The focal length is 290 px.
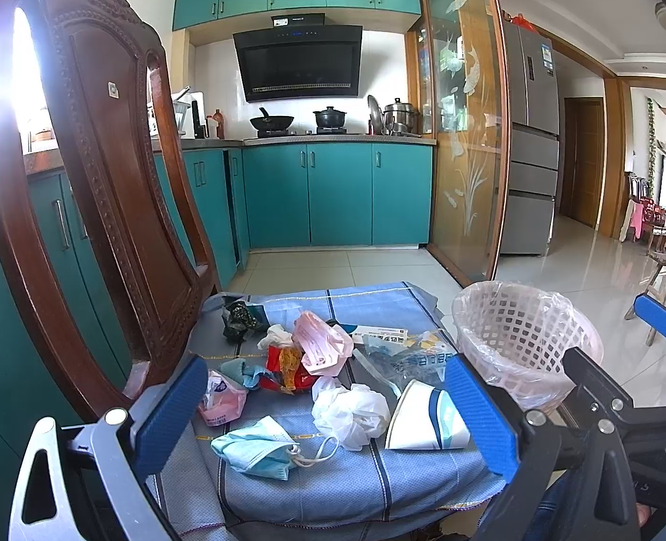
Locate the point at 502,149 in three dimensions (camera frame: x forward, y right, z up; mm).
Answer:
(1028, 736, 524)

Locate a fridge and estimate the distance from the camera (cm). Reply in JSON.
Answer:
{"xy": [531, 137], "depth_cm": 157.4}

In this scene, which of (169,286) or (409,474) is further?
(169,286)

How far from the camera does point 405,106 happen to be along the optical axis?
197.1 cm

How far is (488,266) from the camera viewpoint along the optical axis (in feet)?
4.136

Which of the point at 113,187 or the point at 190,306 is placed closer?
the point at 113,187

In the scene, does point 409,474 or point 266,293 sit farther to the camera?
point 266,293

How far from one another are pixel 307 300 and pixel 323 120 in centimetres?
174.6

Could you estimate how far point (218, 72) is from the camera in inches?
74.99

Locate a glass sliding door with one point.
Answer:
[469,137]

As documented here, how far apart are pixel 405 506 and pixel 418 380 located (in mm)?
155

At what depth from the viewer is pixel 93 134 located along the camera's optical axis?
0.687 ft

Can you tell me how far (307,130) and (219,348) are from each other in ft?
6.820

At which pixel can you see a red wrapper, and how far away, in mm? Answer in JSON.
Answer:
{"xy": [285, 368], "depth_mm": 349}

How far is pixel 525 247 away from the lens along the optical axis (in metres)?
1.930

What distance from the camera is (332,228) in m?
1.973

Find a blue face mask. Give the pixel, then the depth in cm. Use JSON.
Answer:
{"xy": [256, 451], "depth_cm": 22.5}

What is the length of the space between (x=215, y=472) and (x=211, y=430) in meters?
0.061

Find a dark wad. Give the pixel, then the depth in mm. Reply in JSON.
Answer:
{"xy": [240, 319], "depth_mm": 451}

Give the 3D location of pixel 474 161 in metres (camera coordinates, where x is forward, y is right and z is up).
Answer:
(1.322, 0.744, 0.574)

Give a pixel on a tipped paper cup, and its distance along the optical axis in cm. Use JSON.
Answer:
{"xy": [427, 421], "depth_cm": 26.4}

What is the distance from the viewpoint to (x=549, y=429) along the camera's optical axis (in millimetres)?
56

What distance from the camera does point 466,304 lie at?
454 mm
